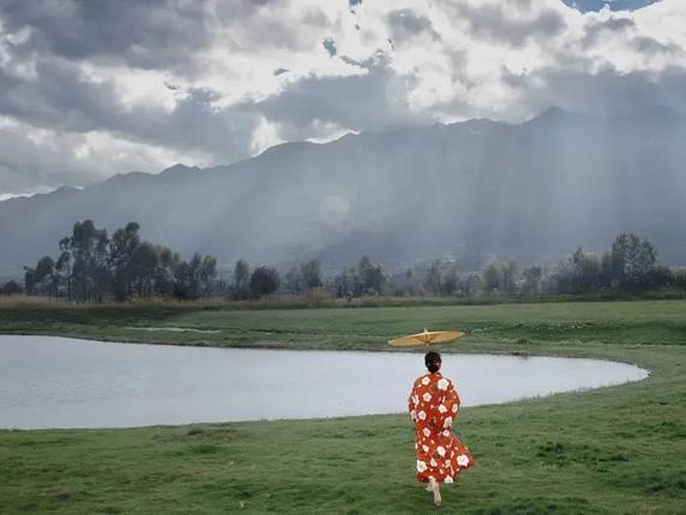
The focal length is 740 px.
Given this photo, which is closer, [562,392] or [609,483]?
[609,483]

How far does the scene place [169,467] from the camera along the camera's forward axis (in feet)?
61.5

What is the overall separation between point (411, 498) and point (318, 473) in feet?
10.0

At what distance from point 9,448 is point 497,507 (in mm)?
15090

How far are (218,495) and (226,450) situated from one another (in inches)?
197

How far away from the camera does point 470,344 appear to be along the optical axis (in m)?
60.5

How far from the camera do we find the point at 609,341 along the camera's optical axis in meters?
59.2

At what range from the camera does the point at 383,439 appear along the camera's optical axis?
859 inches

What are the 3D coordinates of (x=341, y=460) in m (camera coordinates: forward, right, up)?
(19.02, -0.03, -5.20)

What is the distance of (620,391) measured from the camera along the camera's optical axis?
30479mm

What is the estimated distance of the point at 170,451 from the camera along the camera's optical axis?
2066 cm

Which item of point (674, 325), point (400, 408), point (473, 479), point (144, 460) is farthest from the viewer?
point (674, 325)

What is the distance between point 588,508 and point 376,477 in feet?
16.2

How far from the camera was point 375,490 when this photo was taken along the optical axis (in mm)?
15880

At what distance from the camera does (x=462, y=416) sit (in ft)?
84.3

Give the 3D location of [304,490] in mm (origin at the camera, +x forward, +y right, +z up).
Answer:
(16141, -838, -5065)

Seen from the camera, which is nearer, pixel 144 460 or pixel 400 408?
pixel 144 460

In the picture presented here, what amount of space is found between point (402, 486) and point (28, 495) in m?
8.12

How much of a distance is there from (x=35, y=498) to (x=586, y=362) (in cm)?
3919

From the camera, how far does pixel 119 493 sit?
1623 centimetres

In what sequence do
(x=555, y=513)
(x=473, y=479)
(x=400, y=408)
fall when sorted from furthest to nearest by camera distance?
(x=400, y=408)
(x=473, y=479)
(x=555, y=513)

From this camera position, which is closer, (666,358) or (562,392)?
(562,392)

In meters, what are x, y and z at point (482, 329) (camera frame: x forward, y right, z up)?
(70.78, 13.40, -6.94)
